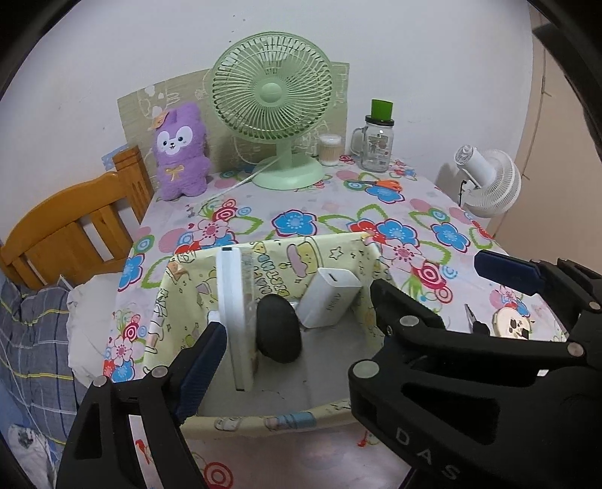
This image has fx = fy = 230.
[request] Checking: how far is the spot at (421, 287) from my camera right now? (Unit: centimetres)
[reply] 29.0 centimetres
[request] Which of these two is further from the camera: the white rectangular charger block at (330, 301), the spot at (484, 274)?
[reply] the white rectangular charger block at (330, 301)
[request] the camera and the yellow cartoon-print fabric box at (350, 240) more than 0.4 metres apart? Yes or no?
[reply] no
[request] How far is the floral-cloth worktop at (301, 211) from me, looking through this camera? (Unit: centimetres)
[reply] 41.4 centimetres
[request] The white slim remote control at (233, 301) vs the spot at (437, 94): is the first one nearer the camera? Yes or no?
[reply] yes
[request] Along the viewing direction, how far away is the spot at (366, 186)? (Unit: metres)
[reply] 0.485 metres
